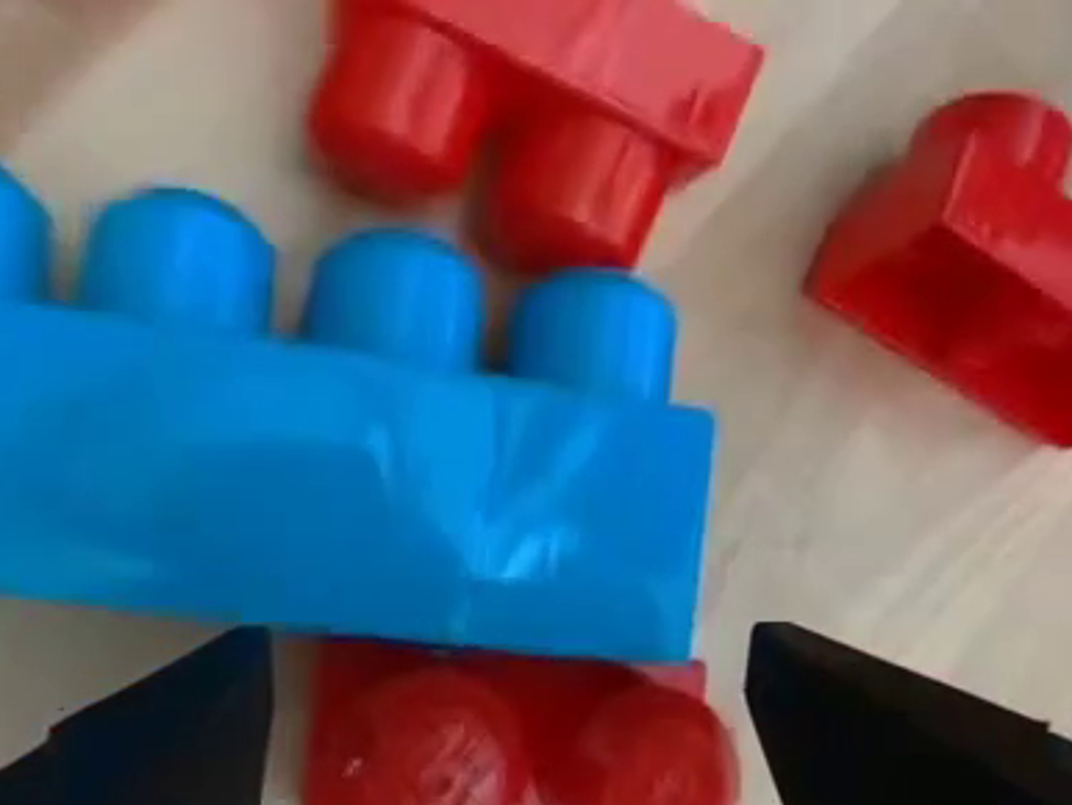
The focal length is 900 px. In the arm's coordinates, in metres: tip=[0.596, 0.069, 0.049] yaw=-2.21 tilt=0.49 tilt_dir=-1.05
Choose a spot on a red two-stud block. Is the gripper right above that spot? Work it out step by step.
Red two-stud block: pixel (520, 756)
Going straight down, the gripper lands at: (483, 646)
Offset right in the image ~ 0.006 m
Offset up in the image ~ -0.015 m
Image right, in the arm's axes = (cos(yaw), sin(yaw)) = (cos(-2.21), sin(-2.21)) = (-0.597, -0.803)
Image up, in the arm's axes = (-sin(yaw), cos(yaw)) = (0.803, -0.597)
Move = offset right * image right + offset up * image up = 0.006 * (-0.597, -0.803) + (-0.015) * (0.803, -0.597) = (-0.016, 0.004) m
Target = tip + move = (0.596, 0.069) + (-0.016, 0.004) = (0.580, 0.073) m
Distance to move = sqrt((-0.016)**2 + 0.004**2) = 0.016 m
Lined up (within 0.02 m)? 0.016 < 0.02, so yes
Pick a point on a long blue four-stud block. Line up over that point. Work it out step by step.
Long blue four-stud block: pixel (226, 487)
Going straight down, the gripper lands at: (483, 646)
Offset right in the image ~ -0.034 m
Offset up in the image ~ 0.021 m
Image right, in the arm's axes = (cos(yaw), sin(yaw)) = (cos(-2.21), sin(-2.21)) = (-0.597, -0.803)
Image up, in the arm's axes = (-sin(yaw), cos(yaw)) = (0.803, -0.597)
Move = offset right * image right + offset up * image up = -0.034 * (-0.597, -0.803) + 0.021 * (0.803, -0.597) = (0.037, 0.015) m
Target = tip + move = (0.596, 0.069) + (0.037, 0.015) = (0.633, 0.084) m
Distance to move = sqrt(0.037**2 + 0.015**2) = 0.040 m
Lined up before the move (within 0.02 m)? 0.040 >= 0.02, so no
